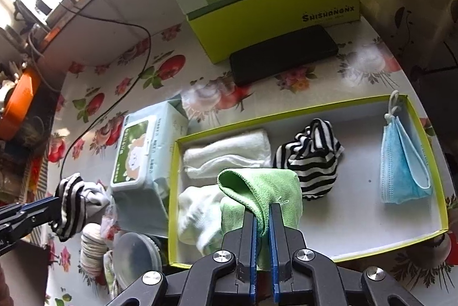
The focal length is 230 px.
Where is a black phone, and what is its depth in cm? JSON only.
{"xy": [284, 55], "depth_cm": 31.4}
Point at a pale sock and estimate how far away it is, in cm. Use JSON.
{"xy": [197, 219], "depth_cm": 21.2}
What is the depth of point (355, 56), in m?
0.29
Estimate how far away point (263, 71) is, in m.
0.31
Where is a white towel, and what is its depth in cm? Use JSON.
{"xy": [227, 152], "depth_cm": 25.1}
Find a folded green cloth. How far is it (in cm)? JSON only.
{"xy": [260, 187], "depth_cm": 12.9}
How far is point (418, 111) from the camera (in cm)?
22.3
